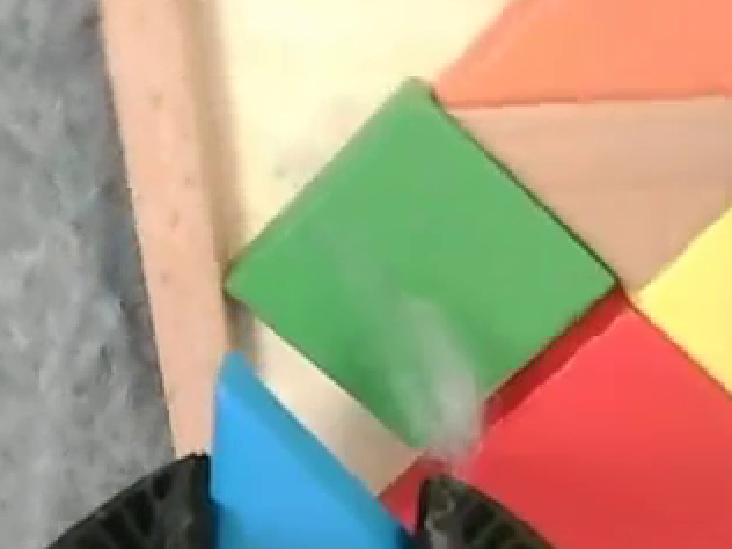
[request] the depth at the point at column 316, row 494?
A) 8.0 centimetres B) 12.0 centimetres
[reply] B) 12.0 centimetres
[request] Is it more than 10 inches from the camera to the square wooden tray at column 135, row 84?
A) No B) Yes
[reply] A) No
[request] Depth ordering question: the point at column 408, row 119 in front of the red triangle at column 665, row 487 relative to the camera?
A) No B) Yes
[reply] B) Yes
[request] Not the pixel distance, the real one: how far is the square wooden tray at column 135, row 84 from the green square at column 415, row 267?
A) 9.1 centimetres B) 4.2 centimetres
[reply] B) 4.2 centimetres
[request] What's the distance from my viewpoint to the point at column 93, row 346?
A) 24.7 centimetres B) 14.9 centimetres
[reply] B) 14.9 centimetres
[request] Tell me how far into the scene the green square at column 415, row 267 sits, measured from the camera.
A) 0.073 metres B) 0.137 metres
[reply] B) 0.137 metres
